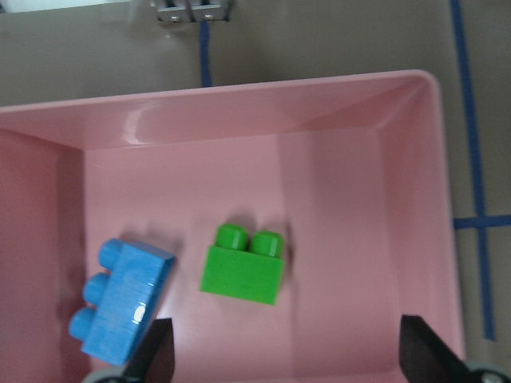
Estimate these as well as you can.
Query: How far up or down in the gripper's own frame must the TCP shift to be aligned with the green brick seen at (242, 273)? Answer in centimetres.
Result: Go 2.1cm down.
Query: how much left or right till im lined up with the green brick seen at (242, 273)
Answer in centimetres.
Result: 2.5cm left or so.
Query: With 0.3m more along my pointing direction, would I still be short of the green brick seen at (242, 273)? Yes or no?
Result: no
